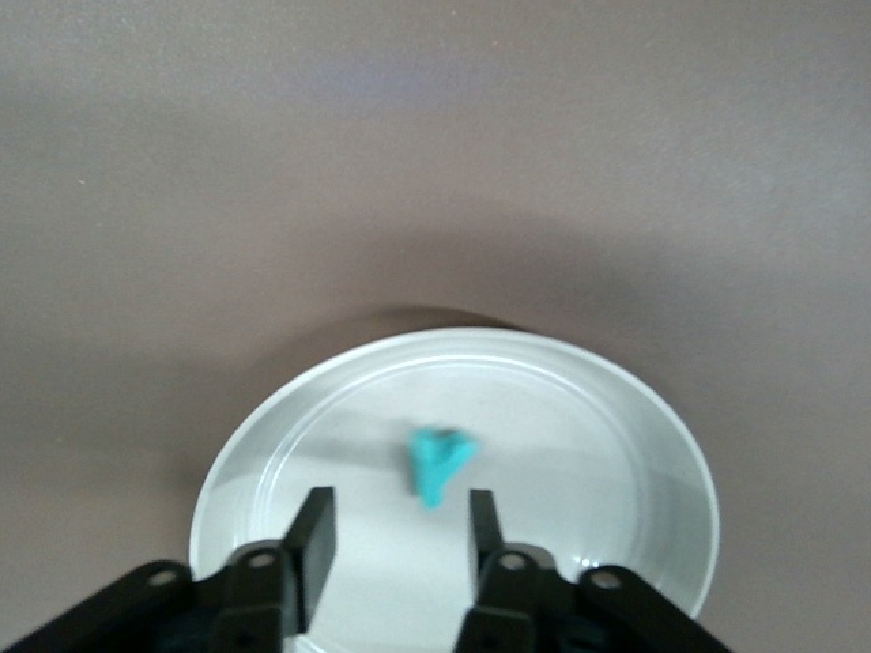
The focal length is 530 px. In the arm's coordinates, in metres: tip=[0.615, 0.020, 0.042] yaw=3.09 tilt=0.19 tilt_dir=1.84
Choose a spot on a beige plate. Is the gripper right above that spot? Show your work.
Beige plate: at (638, 449)
Going straight down, the gripper lands at: (403, 454)
Error right in the image ~ 0.089 m
Error up in the image ~ 0.003 m
Image right, in the arm's axes = (cos(yaw), sin(yaw)) = (cos(3.09), sin(3.09)) = (-0.999, 0.052)
Image up, in the arm's axes = (-sin(yaw), cos(yaw)) = (-0.052, -0.999)
Move = error right * image right + error up * image up = 0.089 * (-0.999, 0.052) + 0.003 * (-0.052, -0.999) = (-0.089, 0.002) m
New position = tip + move = (0.615, 0.020) + (-0.089, 0.002) = (0.526, 0.022) m
Distance to move = sqrt((-0.089)**2 + 0.002**2) = 0.089 m
Lined up (within 0.02 m)? 0.089 >= 0.02, so no
